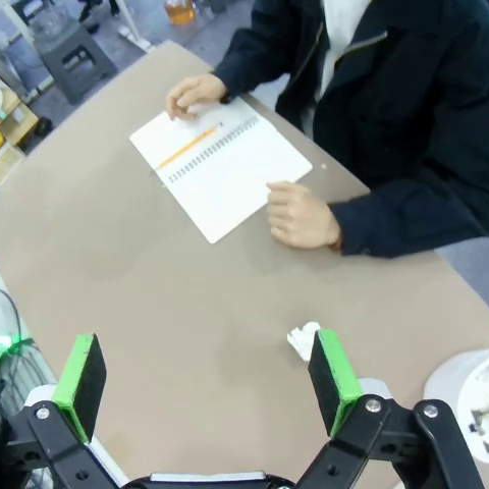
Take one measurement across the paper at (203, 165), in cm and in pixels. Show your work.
Real size ≈ 20.8 cm
Edges: (170, 191), (264, 119)
Apparent size = √((264 - 170)² + (191 - 119)²) = 118 px
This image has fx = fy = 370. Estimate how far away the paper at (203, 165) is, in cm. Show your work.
Distance = focal length × real size / apparent size = 370 × 20.8 / 118 = 65.2 cm
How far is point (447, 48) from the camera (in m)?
0.373
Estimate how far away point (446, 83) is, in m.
0.405
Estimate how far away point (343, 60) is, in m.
0.482
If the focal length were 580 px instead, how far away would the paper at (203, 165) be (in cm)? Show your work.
Distance = focal length × real size / apparent size = 580 × 20.8 / 118 = 102.2 cm
